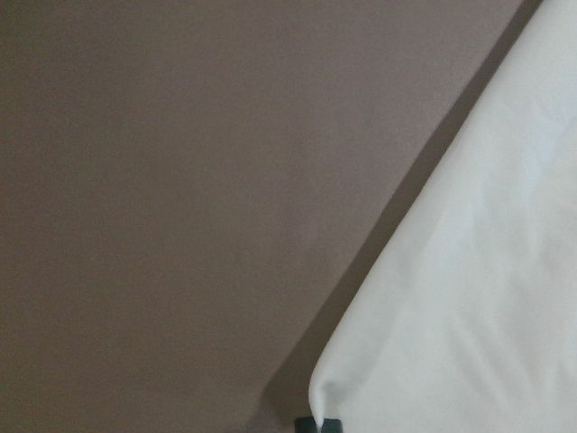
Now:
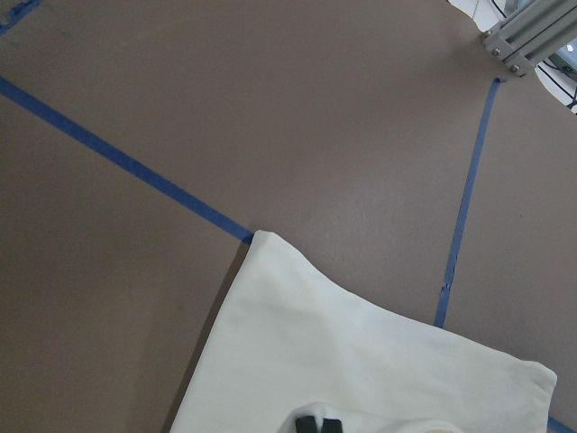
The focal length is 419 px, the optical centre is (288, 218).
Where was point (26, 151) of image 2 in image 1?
out of view
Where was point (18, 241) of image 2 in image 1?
out of view
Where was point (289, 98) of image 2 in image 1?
out of view
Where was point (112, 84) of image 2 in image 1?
out of view
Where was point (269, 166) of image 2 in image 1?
out of view
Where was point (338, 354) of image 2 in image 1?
out of view
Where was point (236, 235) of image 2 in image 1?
out of view
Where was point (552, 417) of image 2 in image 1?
out of view
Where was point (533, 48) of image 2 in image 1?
out of view
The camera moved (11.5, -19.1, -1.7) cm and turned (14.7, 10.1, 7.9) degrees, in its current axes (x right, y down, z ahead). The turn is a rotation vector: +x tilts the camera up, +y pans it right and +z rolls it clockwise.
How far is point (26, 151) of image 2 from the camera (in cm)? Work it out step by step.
Match in image 1: out of view, so can't triangulate
Depth ≈ 26.5 cm
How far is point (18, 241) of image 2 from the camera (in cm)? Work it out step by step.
Match in image 1: out of view, so can't triangulate
Depth ≈ 24.8 cm
